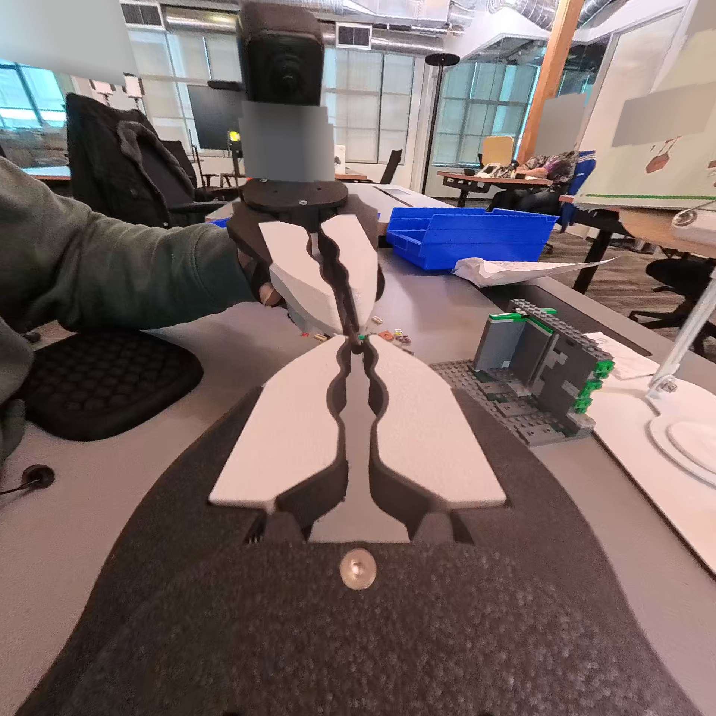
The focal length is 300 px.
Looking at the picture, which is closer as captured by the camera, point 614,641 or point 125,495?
point 614,641

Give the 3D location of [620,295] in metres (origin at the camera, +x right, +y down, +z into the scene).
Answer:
(2.289, -0.548, 2.621)

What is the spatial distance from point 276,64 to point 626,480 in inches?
14.28

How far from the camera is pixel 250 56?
0.510 ft

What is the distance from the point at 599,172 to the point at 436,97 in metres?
5.145

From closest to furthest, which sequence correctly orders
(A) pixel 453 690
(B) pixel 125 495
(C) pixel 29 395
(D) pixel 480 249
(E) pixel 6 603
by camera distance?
1. (A) pixel 453 690
2. (E) pixel 6 603
3. (B) pixel 125 495
4. (C) pixel 29 395
5. (D) pixel 480 249

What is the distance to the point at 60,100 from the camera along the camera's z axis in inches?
166.03

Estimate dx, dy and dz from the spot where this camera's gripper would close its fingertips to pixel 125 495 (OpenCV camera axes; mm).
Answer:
(-159, 103, 62)

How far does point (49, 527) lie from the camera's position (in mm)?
187

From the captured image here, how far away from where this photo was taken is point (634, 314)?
2066 millimetres

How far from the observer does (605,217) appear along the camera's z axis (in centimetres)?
173.0

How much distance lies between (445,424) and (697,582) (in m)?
0.230

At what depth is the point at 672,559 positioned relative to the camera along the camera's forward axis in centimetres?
18.6

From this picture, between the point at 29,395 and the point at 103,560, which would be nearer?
the point at 103,560

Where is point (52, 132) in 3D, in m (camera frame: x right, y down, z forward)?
(-4.015, -2.966, 3.952)

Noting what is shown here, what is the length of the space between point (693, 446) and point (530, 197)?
3.724 meters

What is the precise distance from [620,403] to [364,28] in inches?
276.75

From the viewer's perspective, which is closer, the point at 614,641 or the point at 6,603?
the point at 614,641

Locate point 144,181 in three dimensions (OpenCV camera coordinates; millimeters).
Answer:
(-755, -627, 1064)

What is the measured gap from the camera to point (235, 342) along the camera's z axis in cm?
37.4

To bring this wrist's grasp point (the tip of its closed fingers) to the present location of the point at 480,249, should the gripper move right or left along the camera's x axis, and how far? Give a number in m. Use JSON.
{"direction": "right", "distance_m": 0.246}

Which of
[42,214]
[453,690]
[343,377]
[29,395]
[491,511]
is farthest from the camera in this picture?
[42,214]

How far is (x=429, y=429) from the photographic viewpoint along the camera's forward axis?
0.081 m

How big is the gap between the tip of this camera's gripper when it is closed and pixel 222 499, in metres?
0.094

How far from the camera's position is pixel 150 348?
1.054 ft

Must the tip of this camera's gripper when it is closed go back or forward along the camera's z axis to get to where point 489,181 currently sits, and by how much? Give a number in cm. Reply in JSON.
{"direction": "forward", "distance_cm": 263.2}

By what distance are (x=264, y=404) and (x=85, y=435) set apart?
246 mm
